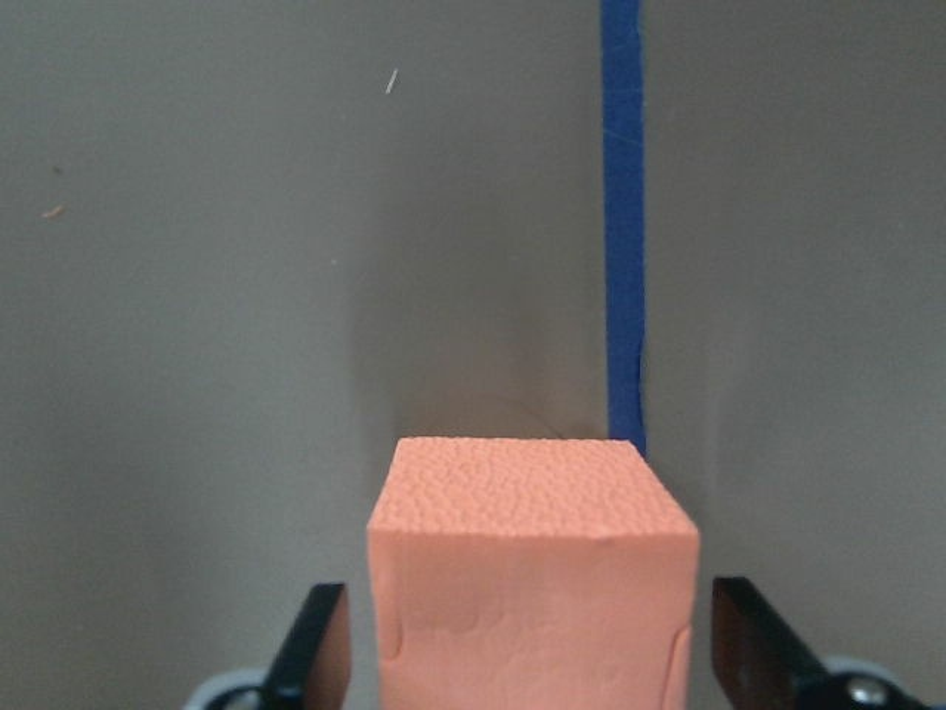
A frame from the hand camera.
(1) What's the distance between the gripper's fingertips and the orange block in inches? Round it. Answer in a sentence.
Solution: Distance is 2 in.
